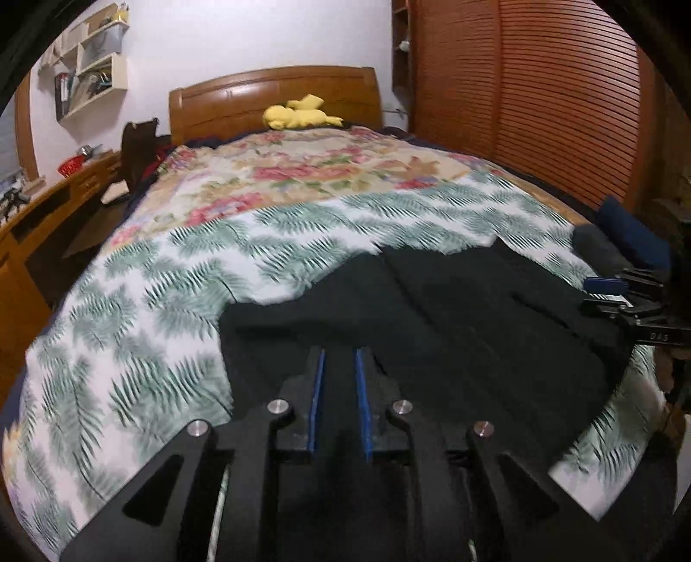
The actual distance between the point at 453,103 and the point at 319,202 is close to one hundred thirteen centimetres.
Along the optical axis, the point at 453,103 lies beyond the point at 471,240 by sixty-two centimetres.
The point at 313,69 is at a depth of one hundred thirty-eight centimetres.
